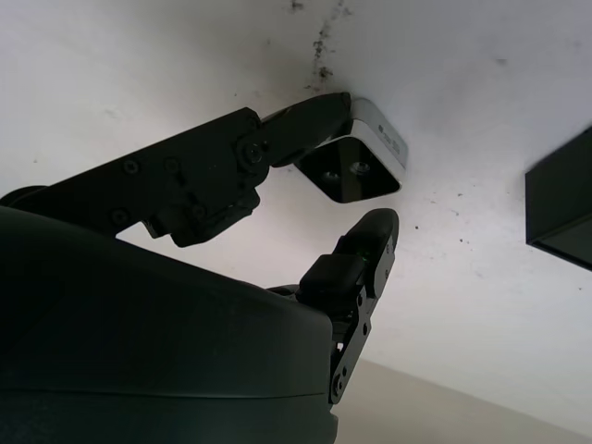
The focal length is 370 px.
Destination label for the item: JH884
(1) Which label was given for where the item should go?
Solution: The item should go to the place labelled JH884.
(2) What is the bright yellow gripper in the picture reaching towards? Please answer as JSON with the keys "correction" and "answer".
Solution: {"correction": "The gripper is black, not bright yellow.", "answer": "A small device with a white side and a glossy black face."}
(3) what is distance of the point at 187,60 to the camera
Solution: 170 millimeters
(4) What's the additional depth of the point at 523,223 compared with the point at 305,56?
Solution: 45 millimeters
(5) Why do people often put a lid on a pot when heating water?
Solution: A lid traps heat and steam, so the water boils faster and uses less energy.
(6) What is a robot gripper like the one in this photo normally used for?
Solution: It is normally used for grasping, holding and moving objects.
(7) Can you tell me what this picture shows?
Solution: A two-fingered robot gripper is positioned around a small object on a pale, speckled surface, with a dark box-like object off to the right.
